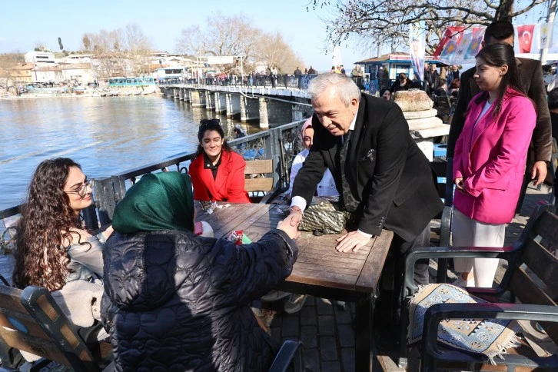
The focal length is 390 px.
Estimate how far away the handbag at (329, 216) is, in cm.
225.8
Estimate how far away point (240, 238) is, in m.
2.094
